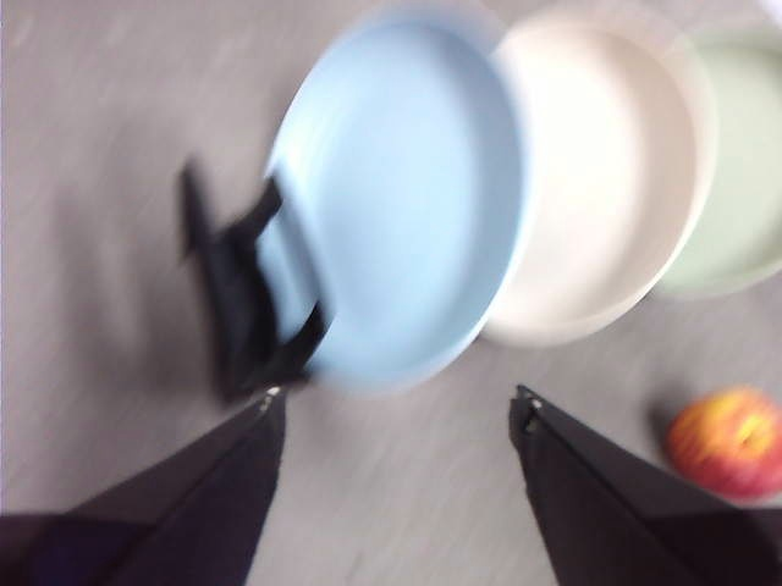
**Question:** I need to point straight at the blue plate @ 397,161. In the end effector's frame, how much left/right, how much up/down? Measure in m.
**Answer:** 0.001 m to the left, then 0.029 m up

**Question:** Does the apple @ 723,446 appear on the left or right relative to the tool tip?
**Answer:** right

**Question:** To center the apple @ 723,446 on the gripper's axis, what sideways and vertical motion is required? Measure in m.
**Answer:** 0.208 m to the right, then 0.146 m down

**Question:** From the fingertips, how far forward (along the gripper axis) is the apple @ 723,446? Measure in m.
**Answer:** 0.187 m

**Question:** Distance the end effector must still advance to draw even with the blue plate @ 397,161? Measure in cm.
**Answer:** 22.7 cm

